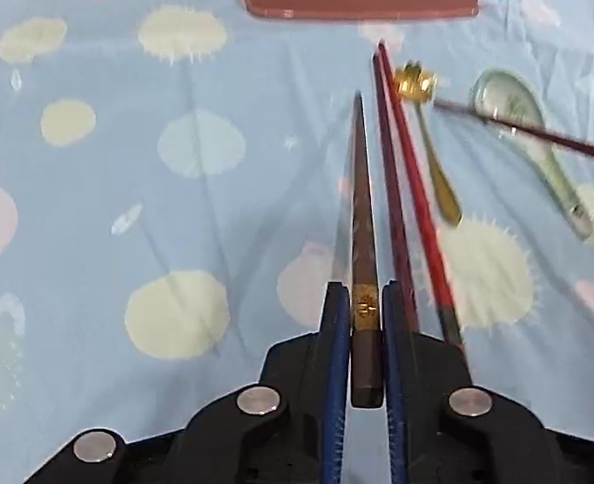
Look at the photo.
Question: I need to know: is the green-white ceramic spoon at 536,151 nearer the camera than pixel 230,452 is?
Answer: No.

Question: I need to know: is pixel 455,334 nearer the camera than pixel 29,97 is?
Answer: Yes.

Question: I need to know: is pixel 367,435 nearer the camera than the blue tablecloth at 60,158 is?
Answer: Yes.

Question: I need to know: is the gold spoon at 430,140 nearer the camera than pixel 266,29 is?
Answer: Yes.

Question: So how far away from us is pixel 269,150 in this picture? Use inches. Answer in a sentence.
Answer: Relative to the camera, pixel 269,150 sits at a depth of 11.2 inches.

